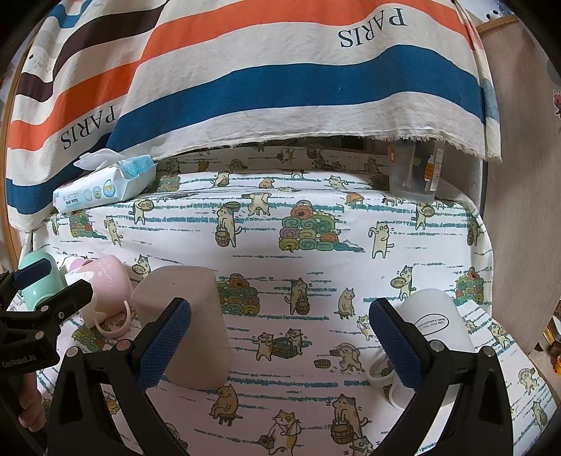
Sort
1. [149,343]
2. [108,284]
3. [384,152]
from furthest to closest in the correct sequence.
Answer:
[384,152] > [108,284] > [149,343]

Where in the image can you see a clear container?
(416, 172)

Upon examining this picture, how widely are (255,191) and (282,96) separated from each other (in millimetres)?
136

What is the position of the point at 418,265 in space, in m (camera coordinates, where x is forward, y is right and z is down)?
(0.268, 0.203, 0.043)

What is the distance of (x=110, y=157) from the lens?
0.868ft

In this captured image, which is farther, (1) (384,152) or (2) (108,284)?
(1) (384,152)

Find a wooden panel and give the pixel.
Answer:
(522, 175)

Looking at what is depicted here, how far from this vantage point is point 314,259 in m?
0.270

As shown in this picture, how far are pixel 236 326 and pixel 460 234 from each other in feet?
1.183

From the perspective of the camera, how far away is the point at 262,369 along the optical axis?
185 mm

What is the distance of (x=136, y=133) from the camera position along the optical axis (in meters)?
0.277

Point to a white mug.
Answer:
(435, 337)

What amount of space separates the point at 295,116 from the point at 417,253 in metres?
0.256

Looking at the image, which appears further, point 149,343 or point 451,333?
point 451,333

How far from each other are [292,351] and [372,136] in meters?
0.279

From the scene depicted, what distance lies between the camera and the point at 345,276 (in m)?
0.274

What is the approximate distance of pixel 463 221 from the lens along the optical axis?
25.2cm

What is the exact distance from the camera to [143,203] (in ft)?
0.828

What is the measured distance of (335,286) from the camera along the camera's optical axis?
10.86 inches

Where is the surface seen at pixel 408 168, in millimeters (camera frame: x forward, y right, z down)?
(236, 167, -89)
